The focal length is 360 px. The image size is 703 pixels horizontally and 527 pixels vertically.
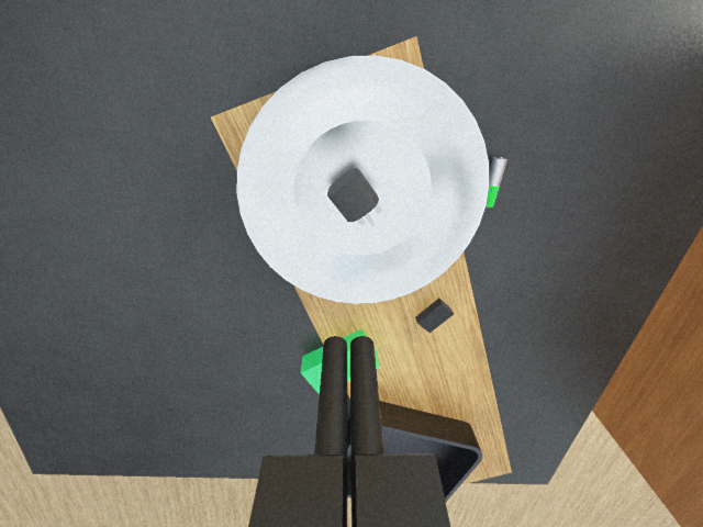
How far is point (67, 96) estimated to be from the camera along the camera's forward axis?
1.087 ft

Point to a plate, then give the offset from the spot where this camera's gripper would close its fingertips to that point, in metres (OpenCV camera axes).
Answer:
[393,153], offset (0.044, -0.144, 0.240)

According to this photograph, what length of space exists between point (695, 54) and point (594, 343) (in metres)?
0.348

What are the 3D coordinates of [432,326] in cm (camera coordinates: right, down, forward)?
(10.2, 8.0, 45.5)

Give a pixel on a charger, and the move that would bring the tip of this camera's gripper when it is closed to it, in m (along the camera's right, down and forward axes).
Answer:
(354, 197), offset (0.003, -0.095, 0.215)

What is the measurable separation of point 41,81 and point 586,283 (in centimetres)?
61.9

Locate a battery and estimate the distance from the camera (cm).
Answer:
[494,179], 37.2 cm

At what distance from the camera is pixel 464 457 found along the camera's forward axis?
0.572 m

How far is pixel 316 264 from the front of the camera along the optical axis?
1.349 feet

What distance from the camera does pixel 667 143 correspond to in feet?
1.234

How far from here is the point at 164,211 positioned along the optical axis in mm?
386

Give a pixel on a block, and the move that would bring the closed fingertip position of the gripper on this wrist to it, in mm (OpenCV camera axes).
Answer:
[434, 315], offset (104, 32, 323)

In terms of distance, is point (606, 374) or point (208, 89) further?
point (606, 374)

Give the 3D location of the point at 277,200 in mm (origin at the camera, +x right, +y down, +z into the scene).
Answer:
(-77, -66, 376)

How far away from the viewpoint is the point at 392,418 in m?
0.514

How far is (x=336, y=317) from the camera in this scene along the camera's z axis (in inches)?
18.16

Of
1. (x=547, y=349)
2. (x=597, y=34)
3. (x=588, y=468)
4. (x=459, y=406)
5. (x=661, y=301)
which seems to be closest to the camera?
(x=597, y=34)

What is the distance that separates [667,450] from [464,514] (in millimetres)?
1675

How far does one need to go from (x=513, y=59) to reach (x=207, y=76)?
0.926 ft

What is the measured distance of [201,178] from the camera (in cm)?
37.2
